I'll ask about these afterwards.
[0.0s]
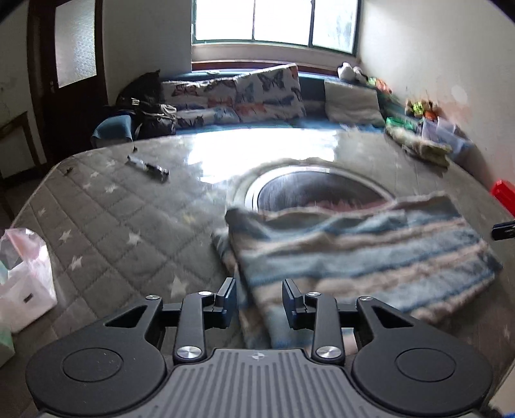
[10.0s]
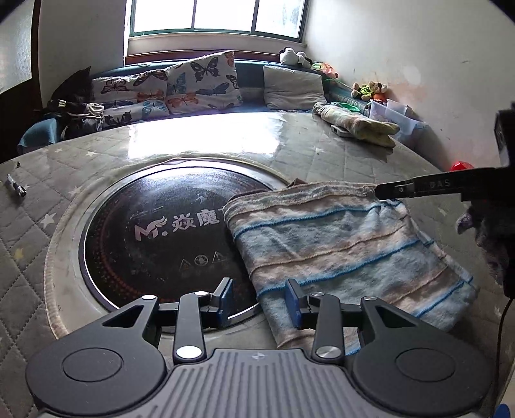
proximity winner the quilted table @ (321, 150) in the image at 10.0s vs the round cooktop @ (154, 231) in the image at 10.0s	The round cooktop.
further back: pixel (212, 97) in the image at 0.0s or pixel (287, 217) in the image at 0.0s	Pixel (212, 97) in the image at 0.0s.
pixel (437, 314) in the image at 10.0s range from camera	0.15 m.
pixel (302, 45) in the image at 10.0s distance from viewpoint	2.35 m.
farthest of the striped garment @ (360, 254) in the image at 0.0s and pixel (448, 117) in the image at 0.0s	Pixel (448, 117) in the image at 0.0s.
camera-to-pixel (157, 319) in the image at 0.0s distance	0.08 m.
